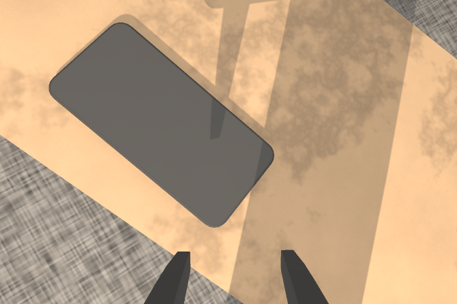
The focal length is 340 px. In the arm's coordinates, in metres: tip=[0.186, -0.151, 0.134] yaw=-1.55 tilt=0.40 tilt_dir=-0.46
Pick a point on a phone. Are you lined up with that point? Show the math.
Phone: at (163, 123)
Where the gripper would land: (216, 243)
Error right in the image ≈ -0.039 m
Error up in the image ≈ 0.084 m
Image right, in the arm's axes = (cos(yaw), sin(yaw)) = (cos(-1.55), sin(-1.55)) = (0.021, -1.000)
Image up, in the arm's axes = (-sin(yaw), cos(yaw)) = (1.000, 0.021)
Move = error right × image right + error up × image up = -0.039 × (0.021, -1.000) + 0.084 × (1.000, 0.021) = (0.083, 0.041) m
Target = tip + move = (0.186, -0.151) + (0.083, 0.041) = (0.269, -0.110) m
Length of the move = √(0.083² + 0.041²) = 0.093 m
Lined up (within 0.02 m)? 0.093 ≥ 0.02, so no
